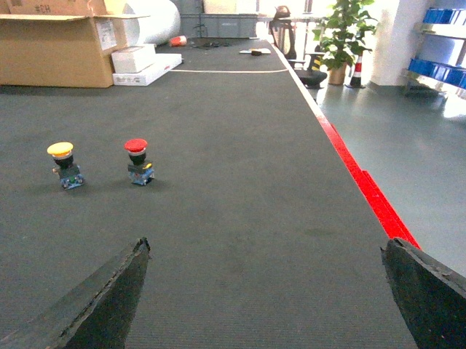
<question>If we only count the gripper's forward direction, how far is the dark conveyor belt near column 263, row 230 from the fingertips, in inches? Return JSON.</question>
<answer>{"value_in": 10.4}</answer>
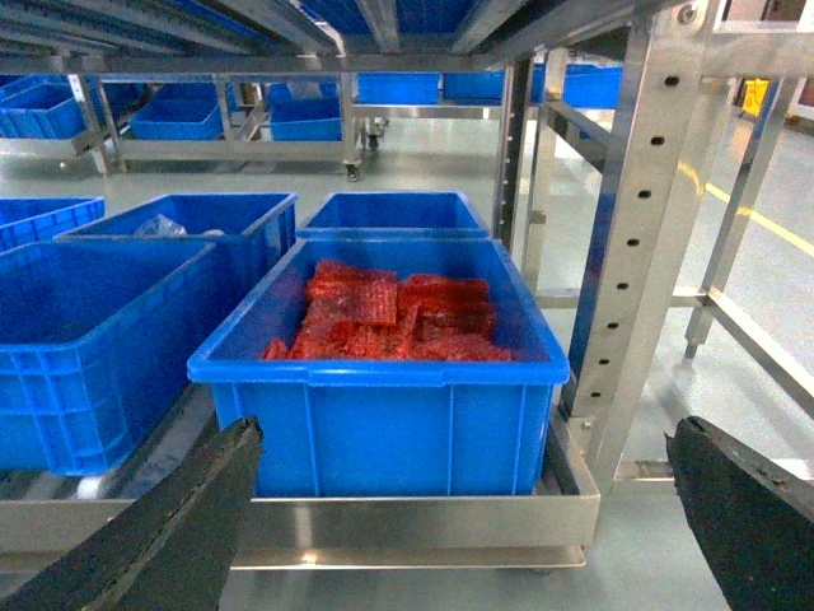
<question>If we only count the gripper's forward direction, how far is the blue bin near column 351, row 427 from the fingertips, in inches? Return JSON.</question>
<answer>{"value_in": 11.4}</answer>
